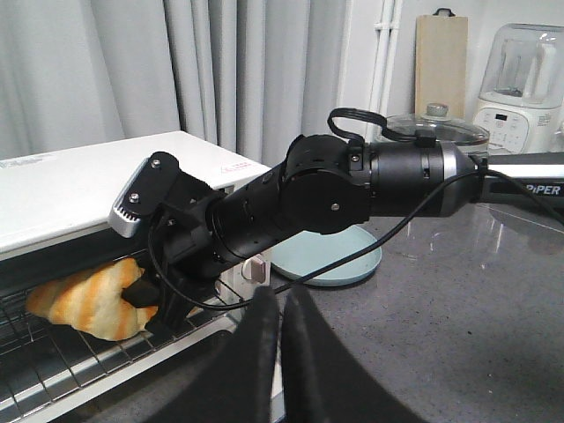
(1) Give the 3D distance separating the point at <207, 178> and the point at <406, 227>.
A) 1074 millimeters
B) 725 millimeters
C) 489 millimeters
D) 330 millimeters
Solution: C
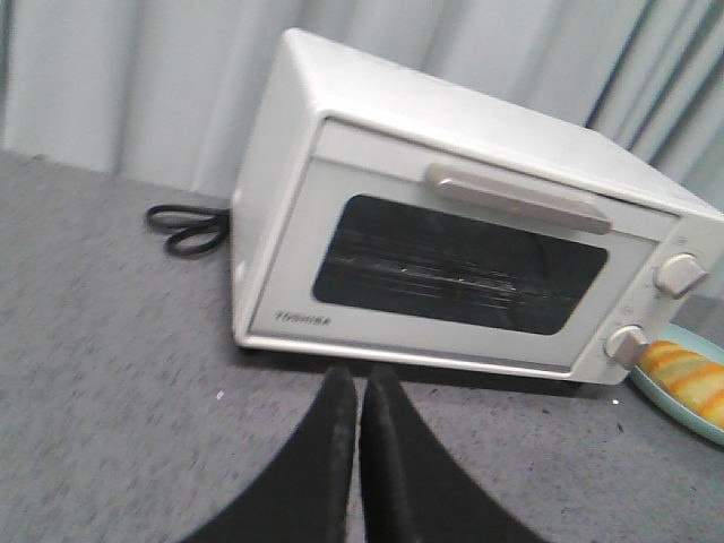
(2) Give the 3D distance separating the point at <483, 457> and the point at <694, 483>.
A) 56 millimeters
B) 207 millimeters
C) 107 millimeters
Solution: B
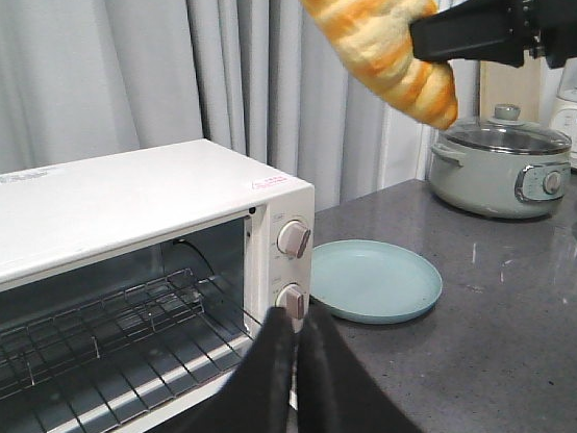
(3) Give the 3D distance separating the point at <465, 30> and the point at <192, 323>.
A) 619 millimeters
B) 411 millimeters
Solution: B
